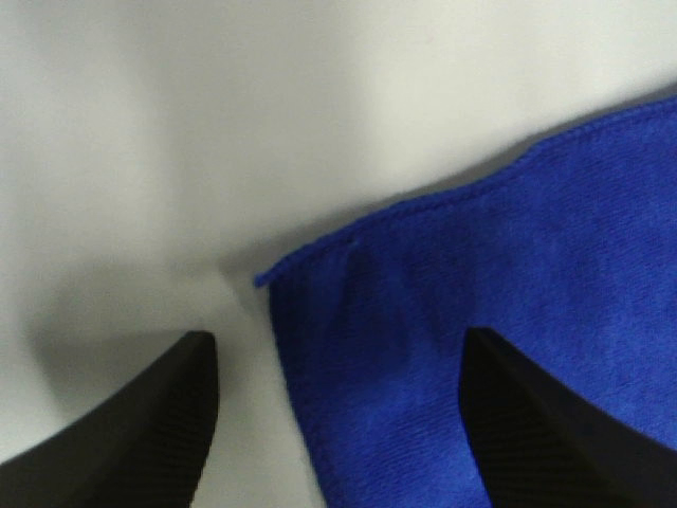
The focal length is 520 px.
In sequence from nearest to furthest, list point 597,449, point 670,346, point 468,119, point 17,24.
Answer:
point 597,449 < point 17,24 < point 468,119 < point 670,346

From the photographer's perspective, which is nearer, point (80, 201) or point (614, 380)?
point (80, 201)

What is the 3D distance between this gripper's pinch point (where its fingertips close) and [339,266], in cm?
2.3

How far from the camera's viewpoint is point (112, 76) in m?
0.106

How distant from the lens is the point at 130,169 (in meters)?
0.111

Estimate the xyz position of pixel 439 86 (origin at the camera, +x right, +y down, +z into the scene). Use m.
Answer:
(0.024, -0.034, 0.122)

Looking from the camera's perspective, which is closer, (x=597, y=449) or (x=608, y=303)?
(x=597, y=449)

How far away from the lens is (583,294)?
0.137 meters

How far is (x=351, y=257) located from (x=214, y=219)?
0.033 meters

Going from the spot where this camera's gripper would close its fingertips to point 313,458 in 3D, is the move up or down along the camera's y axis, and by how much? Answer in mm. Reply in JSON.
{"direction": "down", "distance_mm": 26}

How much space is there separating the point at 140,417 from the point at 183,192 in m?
0.050

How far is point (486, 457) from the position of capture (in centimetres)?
10.5

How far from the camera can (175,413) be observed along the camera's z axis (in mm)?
92

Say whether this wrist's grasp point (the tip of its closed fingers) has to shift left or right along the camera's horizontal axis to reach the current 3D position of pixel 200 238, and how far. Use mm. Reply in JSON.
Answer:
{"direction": "left", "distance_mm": 30}

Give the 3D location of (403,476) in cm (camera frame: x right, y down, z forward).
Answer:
(1.7, 6.4, 13.7)

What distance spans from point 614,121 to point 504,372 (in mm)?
72

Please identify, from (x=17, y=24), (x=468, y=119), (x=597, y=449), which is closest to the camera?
(x=597, y=449)

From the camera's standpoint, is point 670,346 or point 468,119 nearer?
point 468,119

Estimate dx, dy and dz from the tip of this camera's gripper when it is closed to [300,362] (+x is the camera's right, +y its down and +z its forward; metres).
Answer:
(-0.009, 0.000, 0.005)

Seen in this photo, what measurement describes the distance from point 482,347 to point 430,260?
0.027 meters

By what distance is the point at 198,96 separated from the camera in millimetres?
111

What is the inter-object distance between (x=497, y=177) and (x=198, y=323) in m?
0.079

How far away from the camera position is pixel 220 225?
11.7 centimetres

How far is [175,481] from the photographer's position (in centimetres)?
9.3

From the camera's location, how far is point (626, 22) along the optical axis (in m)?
0.128

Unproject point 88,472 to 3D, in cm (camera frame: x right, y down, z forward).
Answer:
(-3.1, 3.0, 6.6)
